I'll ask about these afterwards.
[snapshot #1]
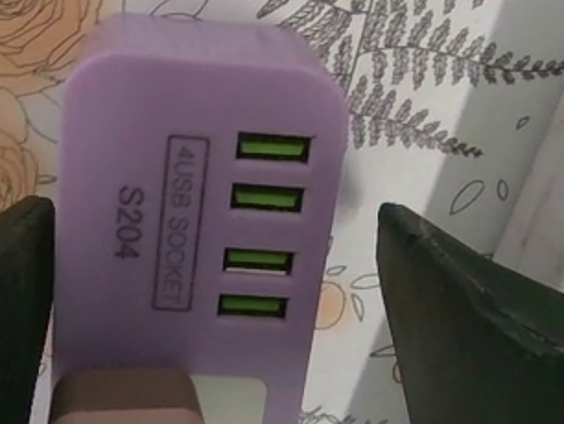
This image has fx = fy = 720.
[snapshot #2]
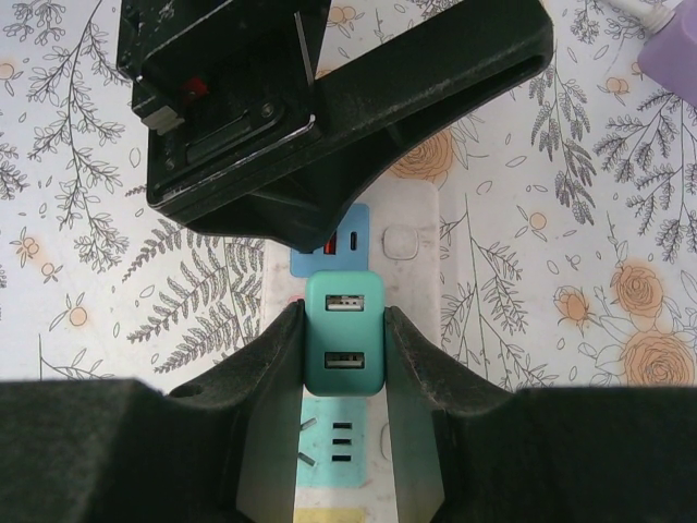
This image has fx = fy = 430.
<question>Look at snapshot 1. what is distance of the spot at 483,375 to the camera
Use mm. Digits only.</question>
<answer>93</answer>
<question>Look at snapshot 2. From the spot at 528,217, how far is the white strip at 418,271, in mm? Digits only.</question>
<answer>83</answer>
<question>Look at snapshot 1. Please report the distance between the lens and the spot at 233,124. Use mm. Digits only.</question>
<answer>119</answer>
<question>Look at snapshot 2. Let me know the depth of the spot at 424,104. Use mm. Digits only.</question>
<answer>93</answer>
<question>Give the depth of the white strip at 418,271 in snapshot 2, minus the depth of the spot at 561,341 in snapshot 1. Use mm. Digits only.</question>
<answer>107</answer>
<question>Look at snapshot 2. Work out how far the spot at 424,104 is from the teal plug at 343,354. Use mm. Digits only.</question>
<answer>78</answer>
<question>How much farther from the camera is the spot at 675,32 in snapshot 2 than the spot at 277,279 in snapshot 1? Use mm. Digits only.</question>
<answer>96</answer>
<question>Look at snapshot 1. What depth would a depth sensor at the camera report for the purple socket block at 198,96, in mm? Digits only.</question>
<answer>116</answer>
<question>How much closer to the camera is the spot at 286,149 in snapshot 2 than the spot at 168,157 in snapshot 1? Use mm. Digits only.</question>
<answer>20</answer>
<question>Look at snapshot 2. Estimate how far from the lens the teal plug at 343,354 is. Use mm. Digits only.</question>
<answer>135</answer>
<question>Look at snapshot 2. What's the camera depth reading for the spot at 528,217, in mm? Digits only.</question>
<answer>230</answer>
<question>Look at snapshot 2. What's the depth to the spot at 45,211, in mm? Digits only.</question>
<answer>210</answer>
